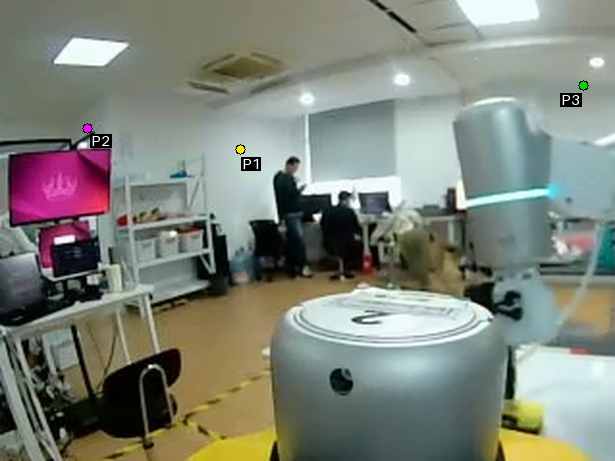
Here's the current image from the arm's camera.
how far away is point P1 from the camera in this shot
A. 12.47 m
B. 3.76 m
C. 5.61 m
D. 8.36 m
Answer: C. 5.61 m
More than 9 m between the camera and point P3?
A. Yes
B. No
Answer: B. No
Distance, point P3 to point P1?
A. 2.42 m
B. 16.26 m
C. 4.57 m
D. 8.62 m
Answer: C. 4.57 m
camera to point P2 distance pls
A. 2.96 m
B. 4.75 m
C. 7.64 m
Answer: B. 4.75 m
